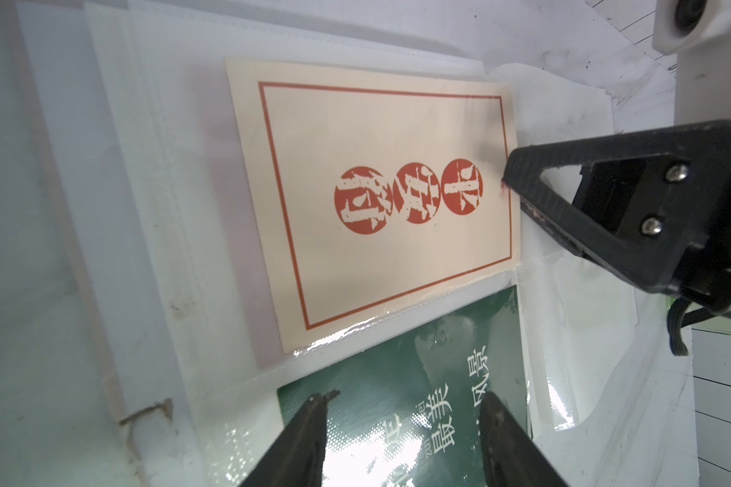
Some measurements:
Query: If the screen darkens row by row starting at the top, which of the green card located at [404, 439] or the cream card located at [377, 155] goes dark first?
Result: the cream card
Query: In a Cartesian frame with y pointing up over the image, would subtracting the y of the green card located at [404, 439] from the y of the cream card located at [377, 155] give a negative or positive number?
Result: positive
